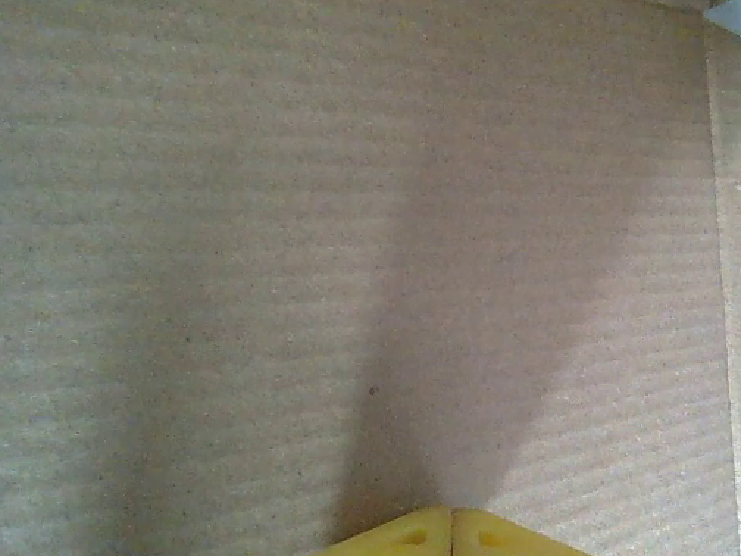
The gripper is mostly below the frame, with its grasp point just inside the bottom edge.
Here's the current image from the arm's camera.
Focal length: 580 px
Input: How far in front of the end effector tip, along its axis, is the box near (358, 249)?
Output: 0.7 in
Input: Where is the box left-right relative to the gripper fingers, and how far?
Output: 0.6 in to the left
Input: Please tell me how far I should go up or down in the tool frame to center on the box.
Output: 1.7 in up
